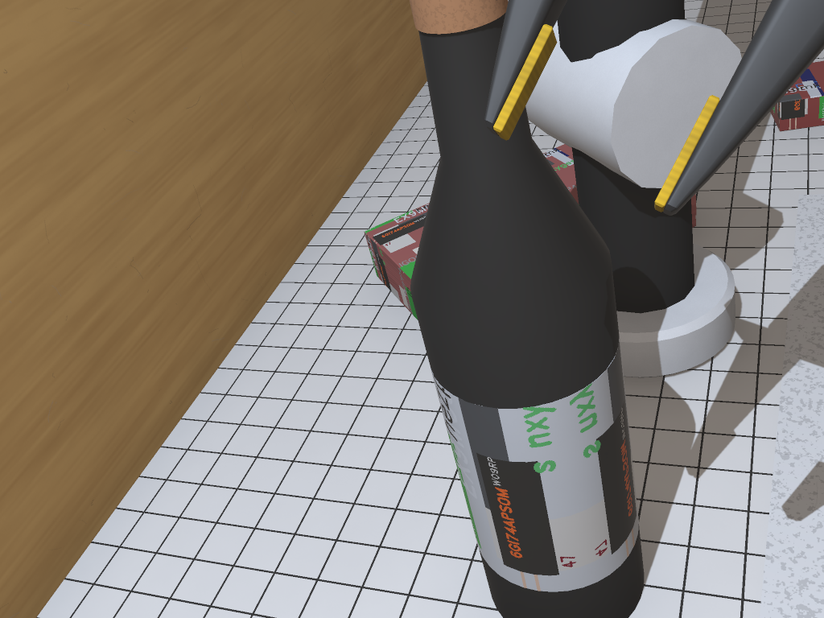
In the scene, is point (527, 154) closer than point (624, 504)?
Yes

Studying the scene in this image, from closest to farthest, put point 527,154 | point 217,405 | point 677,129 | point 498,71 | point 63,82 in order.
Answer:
point 498,71 < point 527,154 < point 677,129 < point 63,82 < point 217,405

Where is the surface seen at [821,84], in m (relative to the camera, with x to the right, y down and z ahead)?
(0.337, -0.184, 0.738)

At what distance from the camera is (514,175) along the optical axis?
0.979 ft

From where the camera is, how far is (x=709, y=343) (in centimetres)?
53.5

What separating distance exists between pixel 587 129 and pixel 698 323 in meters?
0.14

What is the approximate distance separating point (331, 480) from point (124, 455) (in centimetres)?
13.5

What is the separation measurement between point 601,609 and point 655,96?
246 mm

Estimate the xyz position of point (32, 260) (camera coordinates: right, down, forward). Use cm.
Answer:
(-20.6, -2.6, 48.8)

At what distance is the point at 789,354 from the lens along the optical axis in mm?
535

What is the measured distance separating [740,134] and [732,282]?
374 mm

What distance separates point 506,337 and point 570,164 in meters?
0.41

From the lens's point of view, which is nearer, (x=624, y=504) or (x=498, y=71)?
(x=498, y=71)

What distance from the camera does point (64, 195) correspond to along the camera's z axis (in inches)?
19.99

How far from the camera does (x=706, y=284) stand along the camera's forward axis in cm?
55.0

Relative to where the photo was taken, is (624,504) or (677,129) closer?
(624,504)

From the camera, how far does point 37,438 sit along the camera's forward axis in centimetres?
49.5

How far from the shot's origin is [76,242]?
1.697 ft

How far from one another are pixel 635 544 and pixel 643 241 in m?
0.18

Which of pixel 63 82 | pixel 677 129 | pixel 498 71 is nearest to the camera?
pixel 498 71

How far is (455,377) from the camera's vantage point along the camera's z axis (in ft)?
1.10

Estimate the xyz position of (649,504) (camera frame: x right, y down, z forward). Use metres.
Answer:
(0.124, 0.102, 0.470)

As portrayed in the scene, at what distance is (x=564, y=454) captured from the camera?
34.4 cm
